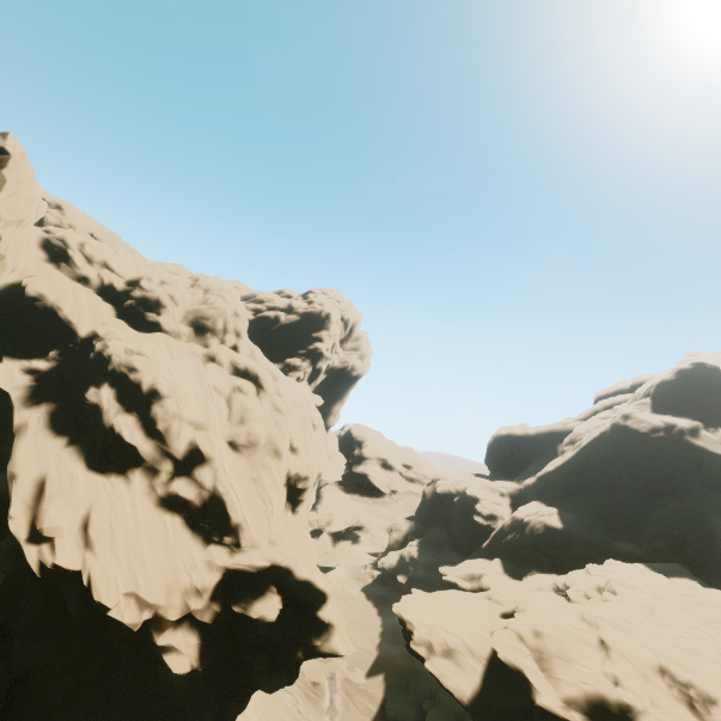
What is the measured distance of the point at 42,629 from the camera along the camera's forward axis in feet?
64.9

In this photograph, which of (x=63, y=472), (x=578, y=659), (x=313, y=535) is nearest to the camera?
(x=63, y=472)

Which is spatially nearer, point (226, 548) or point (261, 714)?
point (226, 548)

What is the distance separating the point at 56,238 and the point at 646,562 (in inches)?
2887

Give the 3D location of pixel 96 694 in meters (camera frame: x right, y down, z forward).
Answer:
(-13.79, 17.44, 20.11)

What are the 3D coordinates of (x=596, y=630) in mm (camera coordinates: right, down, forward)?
(18062, 20759, 28914)

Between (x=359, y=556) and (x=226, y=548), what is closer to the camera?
(x=226, y=548)

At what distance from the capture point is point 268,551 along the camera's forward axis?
25.6m

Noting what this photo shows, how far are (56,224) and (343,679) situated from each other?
62.9 meters

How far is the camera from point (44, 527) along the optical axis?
20.9 meters

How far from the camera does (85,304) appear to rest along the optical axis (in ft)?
113

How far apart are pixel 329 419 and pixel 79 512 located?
5162 centimetres

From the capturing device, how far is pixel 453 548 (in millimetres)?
64114

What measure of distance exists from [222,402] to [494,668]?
99.7 feet

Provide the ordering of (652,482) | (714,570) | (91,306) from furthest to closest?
(652,482)
(714,570)
(91,306)

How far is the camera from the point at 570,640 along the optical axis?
1108 inches

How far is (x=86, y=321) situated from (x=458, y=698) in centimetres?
4157

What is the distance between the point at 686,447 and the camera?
5096 cm

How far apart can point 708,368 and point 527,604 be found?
54.3 m

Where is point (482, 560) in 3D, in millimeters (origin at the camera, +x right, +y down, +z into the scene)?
(17211, 28247, 53545)

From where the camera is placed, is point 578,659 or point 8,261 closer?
point 8,261

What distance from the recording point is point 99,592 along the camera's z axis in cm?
1980

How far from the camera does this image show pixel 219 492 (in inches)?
1076
